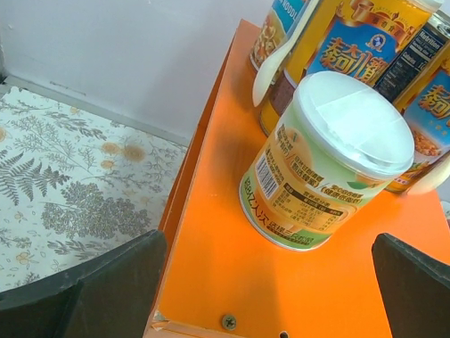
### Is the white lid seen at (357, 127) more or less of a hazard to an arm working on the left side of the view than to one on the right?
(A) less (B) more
A

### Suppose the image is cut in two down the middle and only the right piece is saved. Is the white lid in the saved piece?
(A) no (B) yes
B

